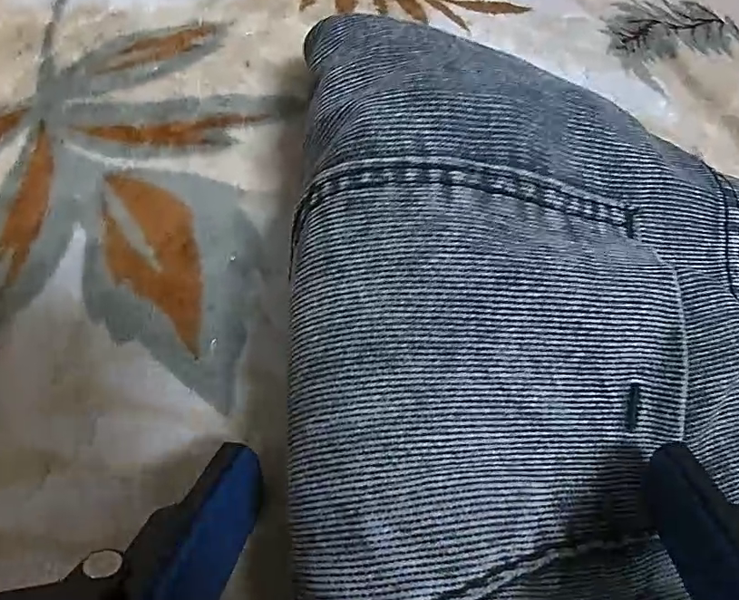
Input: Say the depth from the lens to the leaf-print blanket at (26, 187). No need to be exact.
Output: approx. 0.14 meters
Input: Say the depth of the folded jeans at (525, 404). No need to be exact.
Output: approx. 0.10 meters
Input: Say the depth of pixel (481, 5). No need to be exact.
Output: approx. 0.24 meters
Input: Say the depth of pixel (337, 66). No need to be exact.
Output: approx. 0.14 meters
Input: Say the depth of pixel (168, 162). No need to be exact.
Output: approx. 0.16 meters
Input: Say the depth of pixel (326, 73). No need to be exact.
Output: approx. 0.14 meters
